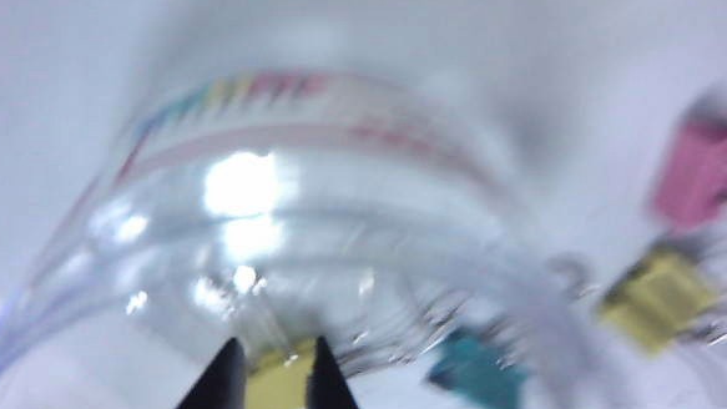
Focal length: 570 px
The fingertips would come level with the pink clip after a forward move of 2.0 in.
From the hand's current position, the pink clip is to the right.
